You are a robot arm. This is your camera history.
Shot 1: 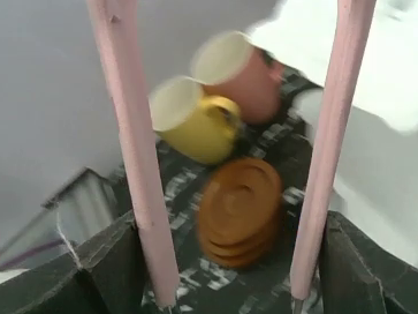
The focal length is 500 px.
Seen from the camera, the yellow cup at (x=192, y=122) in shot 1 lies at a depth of 59.3 cm.
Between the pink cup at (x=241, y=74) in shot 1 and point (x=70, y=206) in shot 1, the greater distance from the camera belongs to point (x=70, y=206) in shot 1.
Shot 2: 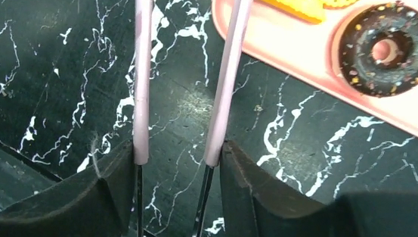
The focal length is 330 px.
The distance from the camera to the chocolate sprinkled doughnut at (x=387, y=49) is 24.2 cm.
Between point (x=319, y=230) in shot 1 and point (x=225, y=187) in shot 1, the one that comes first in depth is point (x=319, y=230) in shot 1.
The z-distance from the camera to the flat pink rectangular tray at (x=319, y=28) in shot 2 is 25.9 cm.
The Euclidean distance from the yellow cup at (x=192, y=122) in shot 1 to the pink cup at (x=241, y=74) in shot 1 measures 7.9 cm.
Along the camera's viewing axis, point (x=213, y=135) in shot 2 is 13.6 cm out.
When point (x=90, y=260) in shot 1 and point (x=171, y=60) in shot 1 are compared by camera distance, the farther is point (x=171, y=60) in shot 1.
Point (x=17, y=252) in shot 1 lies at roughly 81.5 cm from the camera.
